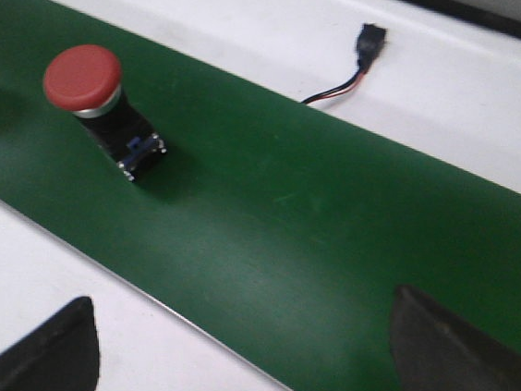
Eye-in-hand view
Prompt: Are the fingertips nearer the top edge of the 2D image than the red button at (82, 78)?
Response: No

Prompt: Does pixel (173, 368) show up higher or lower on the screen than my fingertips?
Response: Lower

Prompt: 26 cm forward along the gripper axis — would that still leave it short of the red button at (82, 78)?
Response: No

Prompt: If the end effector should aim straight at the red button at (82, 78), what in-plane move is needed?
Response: Left by 7.4 cm / up by 5.1 cm

